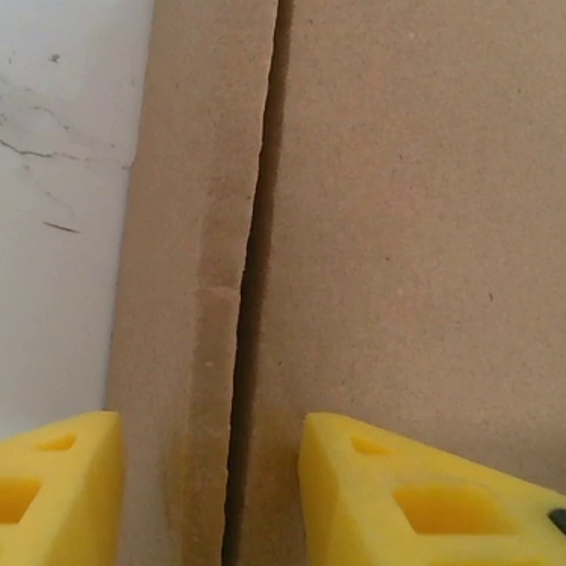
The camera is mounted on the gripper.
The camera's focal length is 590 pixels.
if the hand moves 0.015 m straight ahead, does it still fall short of the box at (410,214)
(yes/no)
Yes
The box at (410,214), left of the hand or right of it?
Right
up or down in the cam view to aim at the box at (410,214)
Up
